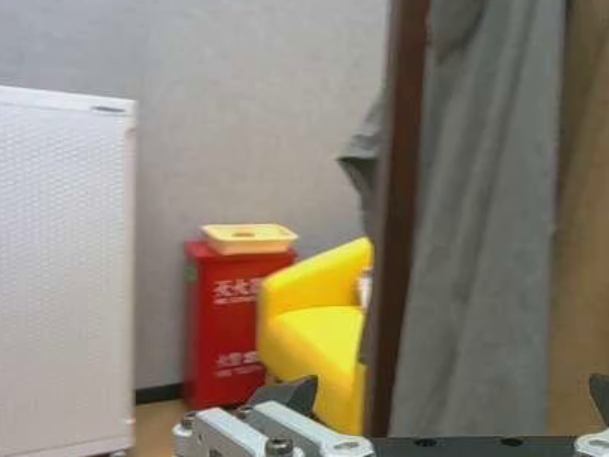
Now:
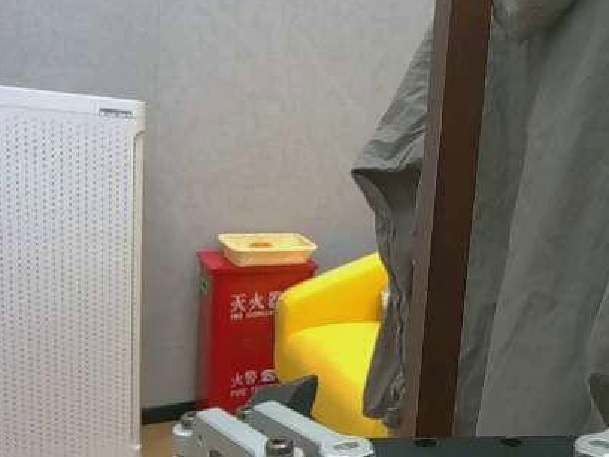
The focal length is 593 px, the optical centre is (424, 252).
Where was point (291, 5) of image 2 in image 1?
[271, 9]
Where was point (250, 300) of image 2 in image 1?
[234, 286]
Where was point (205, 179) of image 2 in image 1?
[190, 173]
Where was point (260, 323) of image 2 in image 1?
[243, 307]
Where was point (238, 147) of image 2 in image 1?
[221, 142]
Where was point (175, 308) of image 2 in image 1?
[162, 295]
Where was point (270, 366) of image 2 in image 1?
[254, 348]
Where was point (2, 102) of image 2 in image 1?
[3, 101]
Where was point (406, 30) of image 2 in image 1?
[381, 32]
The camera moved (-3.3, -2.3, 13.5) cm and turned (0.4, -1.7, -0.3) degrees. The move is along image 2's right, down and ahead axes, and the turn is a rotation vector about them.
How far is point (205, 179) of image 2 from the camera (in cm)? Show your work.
Same point in image 1: (190, 173)
Lens distortion: small
With the camera's turn undone = (190, 173) rotated by (-0.4, 1.7, 0.3) degrees = (211, 177)
Parallax in x = 211 - 205 = 6 px, too small to triangulate
Estimated depth ~ 184.4 cm
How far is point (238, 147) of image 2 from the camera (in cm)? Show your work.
Same point in image 1: (221, 142)
Lens distortion: small
With the camera's turn undone = (221, 142) rotated by (-0.4, 1.7, 0.3) degrees = (241, 146)
Parallax in x = 241 - 238 = 3 px, too small to triangulate
Estimated depth ~ 188.2 cm
